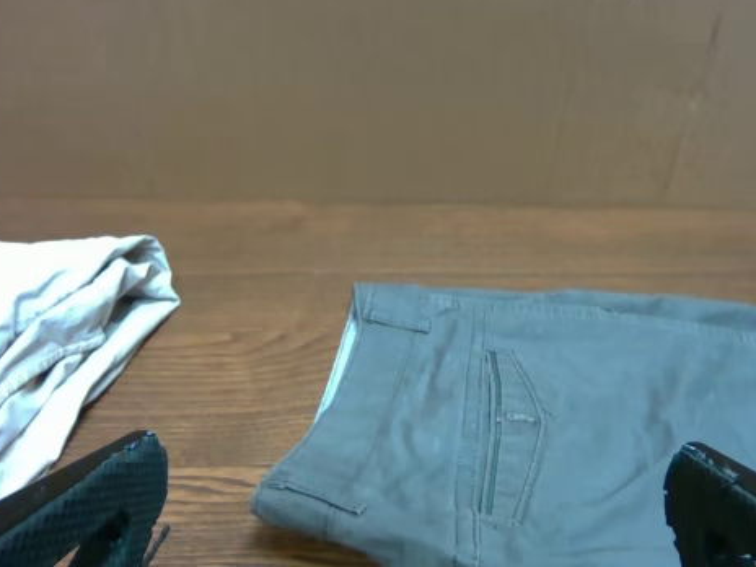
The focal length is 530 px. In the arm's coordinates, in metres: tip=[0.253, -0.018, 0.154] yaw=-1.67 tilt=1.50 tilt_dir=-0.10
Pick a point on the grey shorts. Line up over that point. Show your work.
Grey shorts: at (514, 406)
Going straight down, the gripper lands: below the image
Gap right in the image ≈ 0.071 m
Gap up in the image ≈ 0.186 m
Image right, in the arm's axes = (cos(yaw), sin(yaw)) = (cos(-1.67), sin(-1.67)) = (-0.099, -0.995)
Image up, in the arm's axes = (-sin(yaw), cos(yaw)) = (0.995, -0.099)
Move = gap right · image right + gap up · image up = 0.071 · (-0.099, -0.995) + 0.186 · (0.995, -0.099) = (0.178, -0.089) m
Goal = tip + move = (0.253, -0.018) + (0.178, -0.089) = (0.431, -0.107) m
Distance to move = √(0.178² + (-0.089)²) = 0.199 m
Lined up before the move (within 0.02 m)? 0.199 ≥ 0.02, so no
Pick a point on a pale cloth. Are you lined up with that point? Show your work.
Pale cloth: at (30, 316)
Going straight down, the gripper lands: below the image
Gap right in the image ≈ -0.223 m
Gap up in the image ≈ 0.188 m
Image right, in the arm's axes = (cos(yaw), sin(yaw)) = (cos(-1.67), sin(-1.67)) = (-0.099, -0.995)
Image up, in the arm's axes = (-sin(yaw), cos(yaw)) = (0.995, -0.099)
Move = gap right · image right + gap up · image up = -0.223 · (-0.099, -0.995) + 0.188 · (0.995, -0.099) = (0.209, 0.203) m
Goal = tip + move = (0.253, -0.018) + (0.209, 0.203) = (0.462, 0.185) m
Distance to move = √(0.209² + 0.203²) = 0.291 m
Lined up (within 0.02 m)? 0.291 ≥ 0.02, so no
